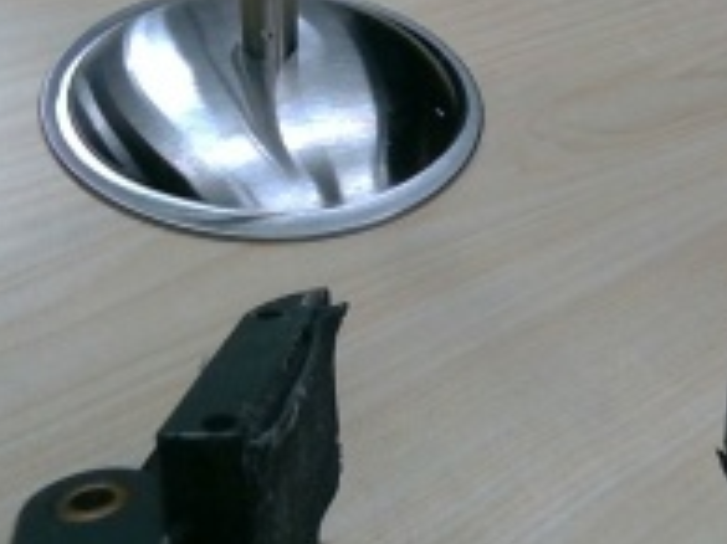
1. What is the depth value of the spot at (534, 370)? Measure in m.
0.212m
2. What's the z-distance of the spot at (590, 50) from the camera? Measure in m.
0.330m
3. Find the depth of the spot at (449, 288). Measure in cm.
23.0cm
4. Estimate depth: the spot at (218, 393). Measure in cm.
8.0cm
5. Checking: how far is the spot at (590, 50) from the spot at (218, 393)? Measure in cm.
29.2cm
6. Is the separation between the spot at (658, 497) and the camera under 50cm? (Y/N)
Y
